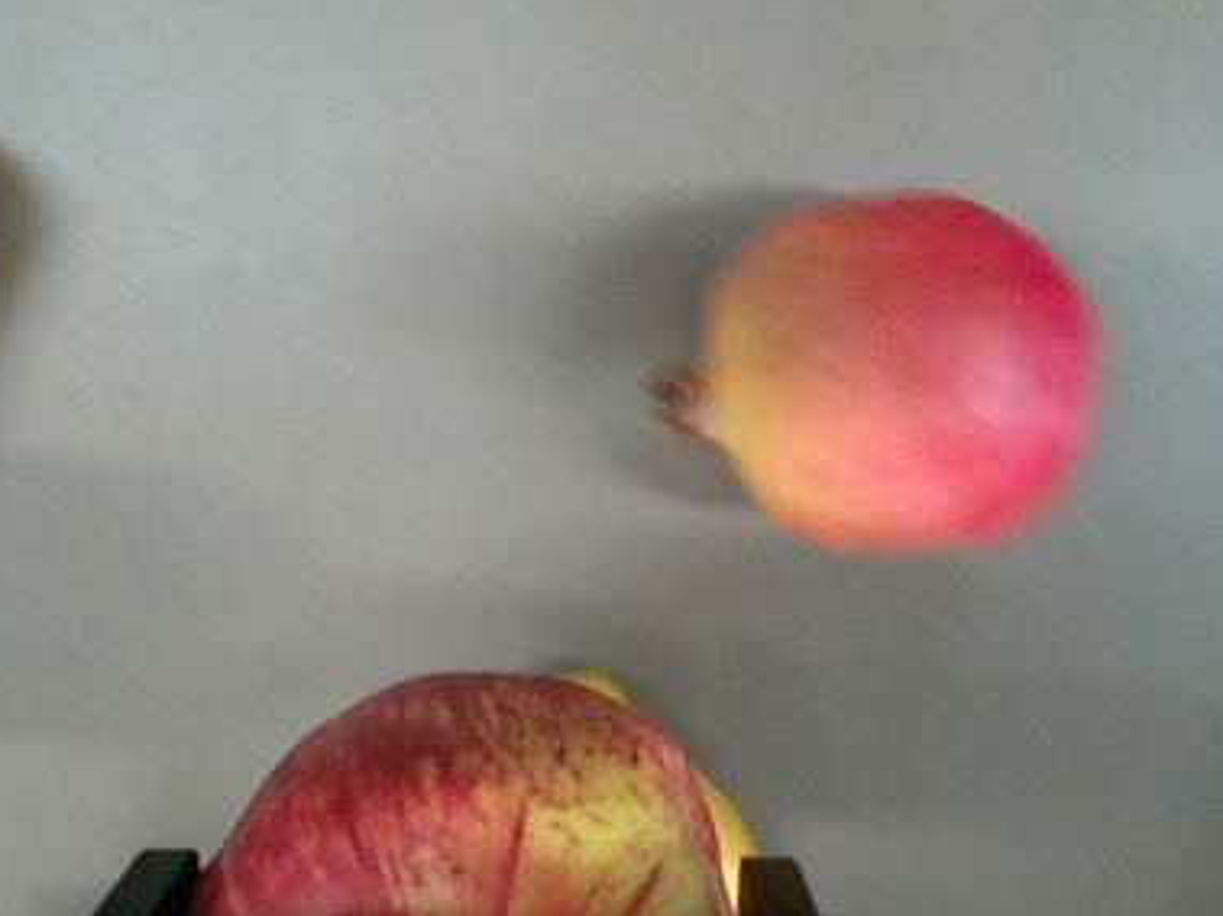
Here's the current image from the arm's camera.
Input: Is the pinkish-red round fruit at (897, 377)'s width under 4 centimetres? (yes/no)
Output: no
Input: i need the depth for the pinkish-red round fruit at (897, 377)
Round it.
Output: 23 centimetres
